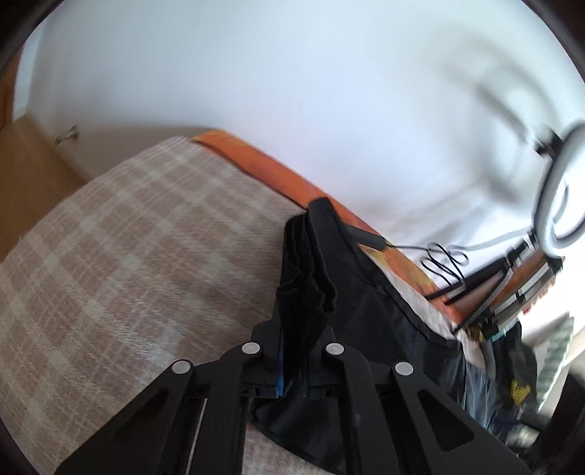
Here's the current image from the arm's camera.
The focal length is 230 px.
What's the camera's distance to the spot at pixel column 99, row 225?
11.3 cm.
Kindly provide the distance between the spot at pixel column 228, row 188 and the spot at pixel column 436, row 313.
Just about 35.4 cm.
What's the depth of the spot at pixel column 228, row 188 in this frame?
About 21.0 cm from the camera.
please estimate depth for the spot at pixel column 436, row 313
It's roughly 30.2 cm from the lens.
